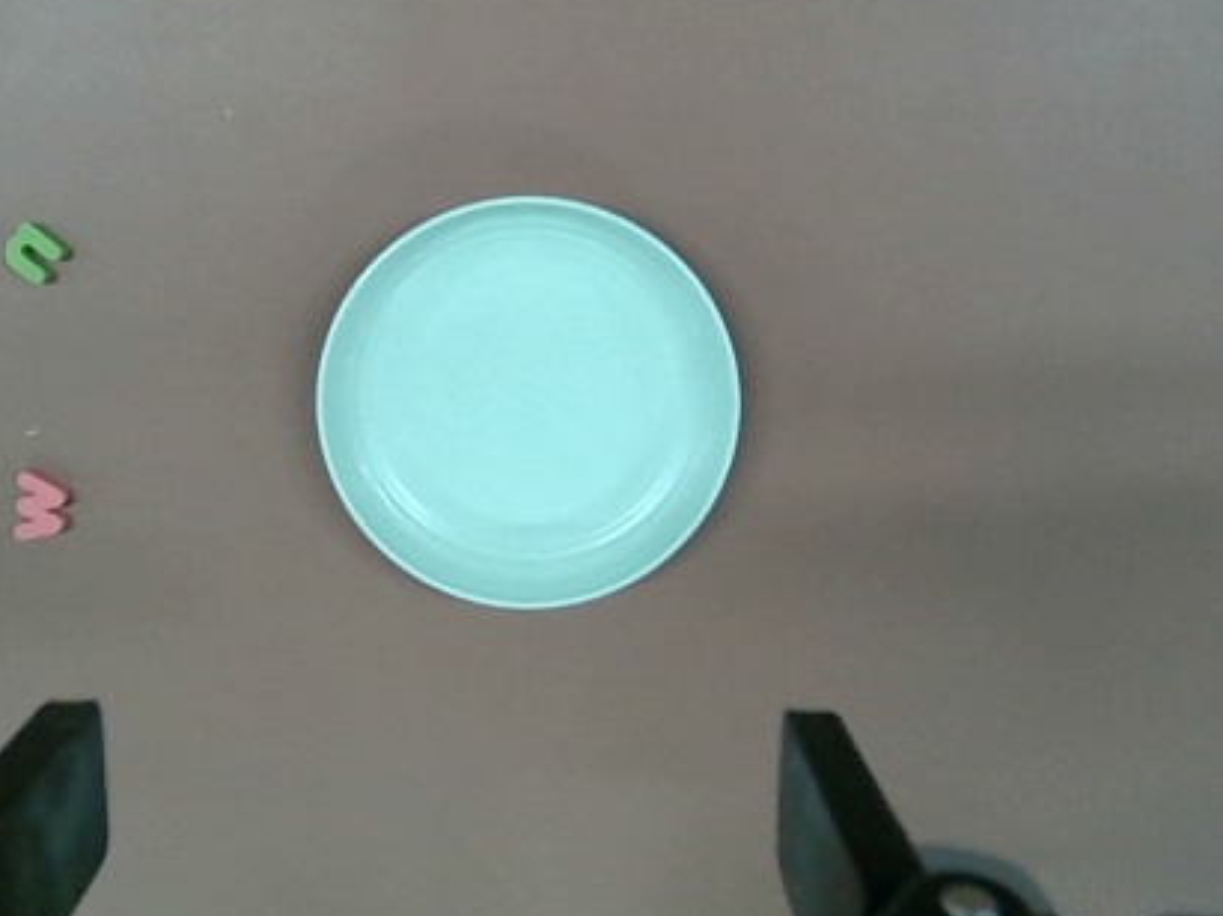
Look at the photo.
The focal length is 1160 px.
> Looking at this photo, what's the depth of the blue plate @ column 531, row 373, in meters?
approximately 0.559 m
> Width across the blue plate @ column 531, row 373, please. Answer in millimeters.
approximately 198 mm
